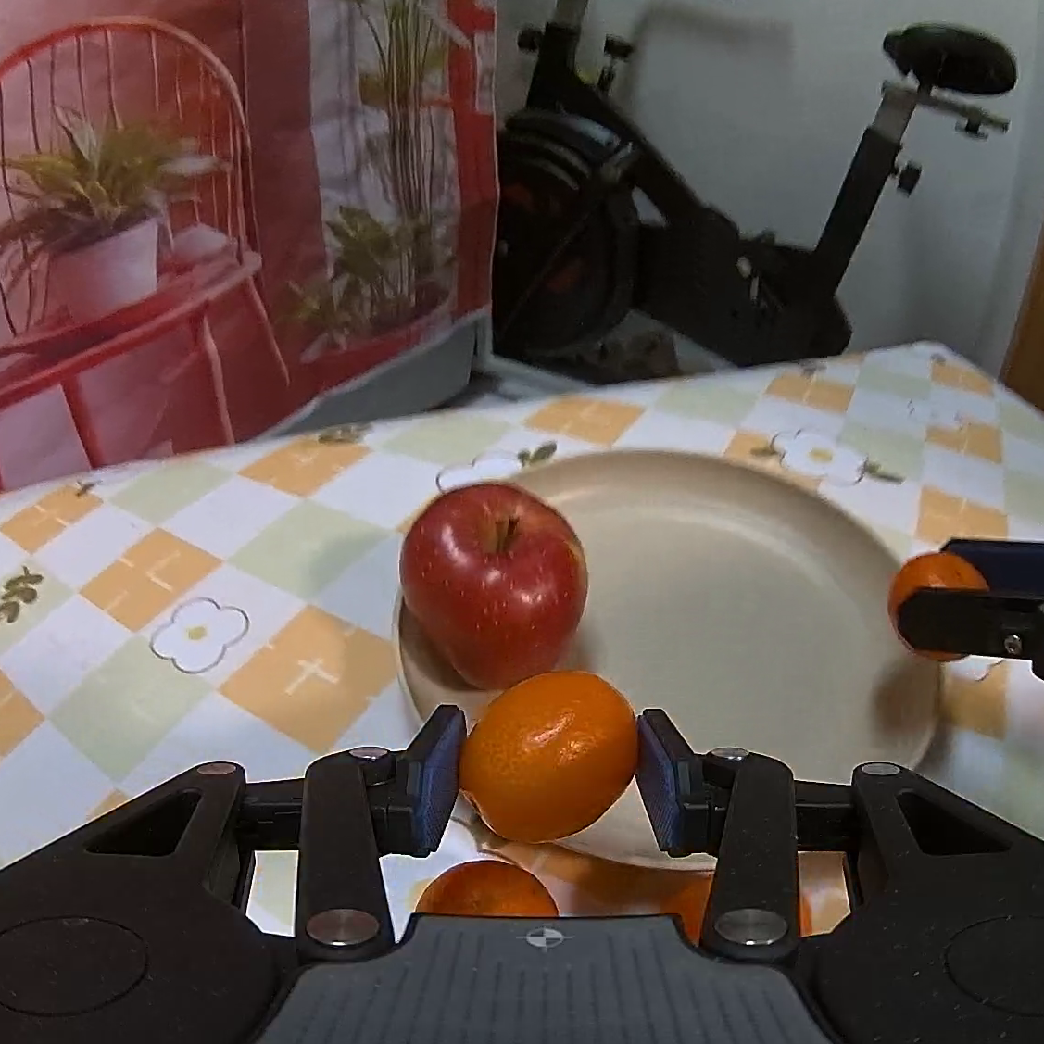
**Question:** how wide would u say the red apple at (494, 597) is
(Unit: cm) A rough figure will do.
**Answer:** 6 cm

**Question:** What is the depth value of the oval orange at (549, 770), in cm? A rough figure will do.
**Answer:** 13 cm

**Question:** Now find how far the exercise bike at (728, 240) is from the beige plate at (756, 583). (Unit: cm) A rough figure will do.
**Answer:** 85 cm

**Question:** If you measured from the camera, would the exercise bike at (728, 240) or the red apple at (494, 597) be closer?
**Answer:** The red apple

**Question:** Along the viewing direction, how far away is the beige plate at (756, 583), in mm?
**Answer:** 278 mm

